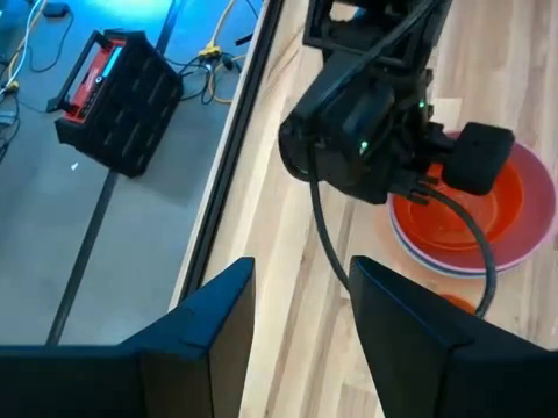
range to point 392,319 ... 7.7 centimetres.
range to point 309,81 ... 61.4 centimetres.
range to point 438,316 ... 7.0 centimetres.
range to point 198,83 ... 175.5 centimetres.
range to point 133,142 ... 156.7 centimetres.
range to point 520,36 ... 53.4 centimetres.
